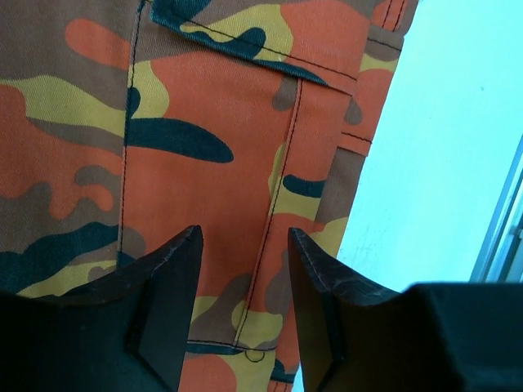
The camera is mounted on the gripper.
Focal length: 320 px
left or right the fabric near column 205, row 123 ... left
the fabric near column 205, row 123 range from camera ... 154mm
